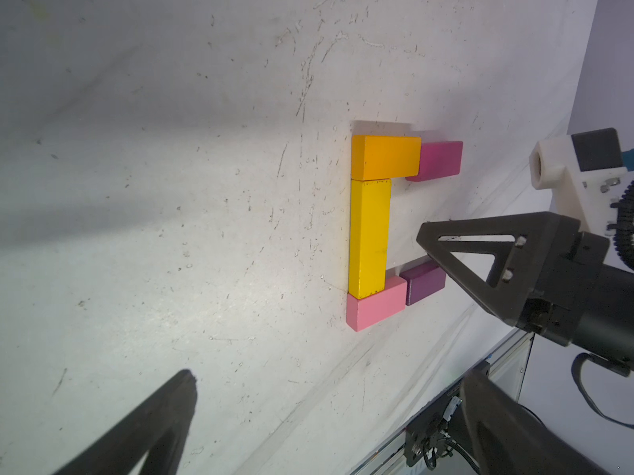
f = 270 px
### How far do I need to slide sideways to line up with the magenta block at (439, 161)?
9.5 cm right

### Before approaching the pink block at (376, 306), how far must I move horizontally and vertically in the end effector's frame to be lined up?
3.9 cm right and 7.0 cm down

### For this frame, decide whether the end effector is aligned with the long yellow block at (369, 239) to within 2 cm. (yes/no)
No

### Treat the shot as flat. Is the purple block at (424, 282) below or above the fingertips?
Above

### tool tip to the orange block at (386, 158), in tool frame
4.0 cm right, 4.5 cm up and 13.9 cm forward

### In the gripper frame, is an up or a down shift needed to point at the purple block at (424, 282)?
Down

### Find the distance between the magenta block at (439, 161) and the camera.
23.5 cm

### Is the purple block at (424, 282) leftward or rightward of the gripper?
Right

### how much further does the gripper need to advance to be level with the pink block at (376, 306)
11.9 cm

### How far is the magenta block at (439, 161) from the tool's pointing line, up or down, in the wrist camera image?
3.5 cm up

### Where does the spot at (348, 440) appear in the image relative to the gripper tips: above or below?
Below

